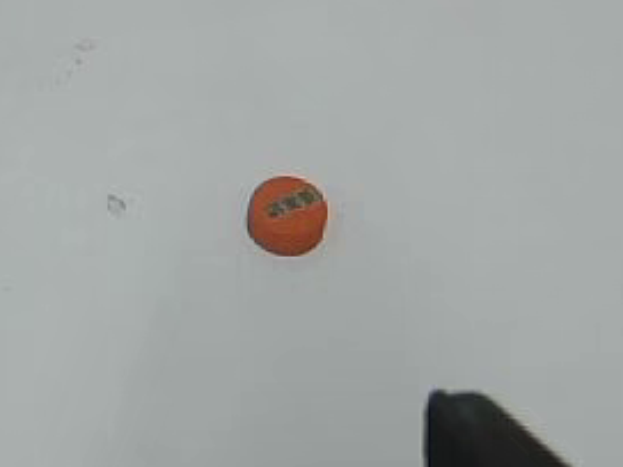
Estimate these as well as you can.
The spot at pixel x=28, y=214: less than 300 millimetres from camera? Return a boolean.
False
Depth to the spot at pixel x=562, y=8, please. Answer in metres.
Looks like 0.52 metres.
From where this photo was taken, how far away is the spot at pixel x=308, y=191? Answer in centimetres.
It's roughly 42 centimetres from the lens.
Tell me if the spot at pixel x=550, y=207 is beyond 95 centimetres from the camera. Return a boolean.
False
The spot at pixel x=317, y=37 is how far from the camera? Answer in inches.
Roughly 19 inches from the viewpoint.
